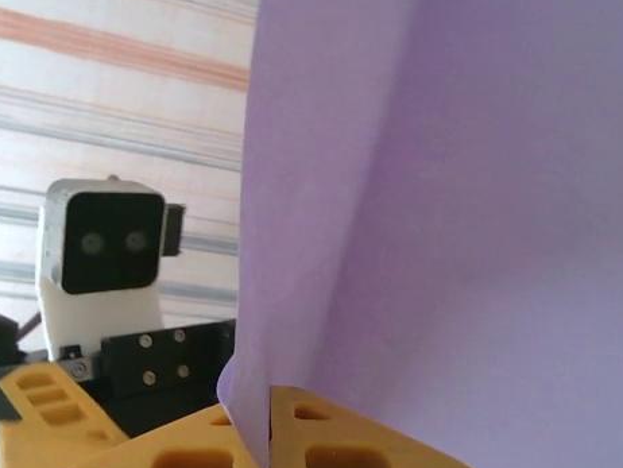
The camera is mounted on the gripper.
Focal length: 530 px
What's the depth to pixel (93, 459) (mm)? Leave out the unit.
66
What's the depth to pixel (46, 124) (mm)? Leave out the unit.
616
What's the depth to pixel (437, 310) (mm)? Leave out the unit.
156
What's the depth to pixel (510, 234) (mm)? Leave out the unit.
153
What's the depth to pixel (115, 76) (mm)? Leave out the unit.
628
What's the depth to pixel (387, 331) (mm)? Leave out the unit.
154
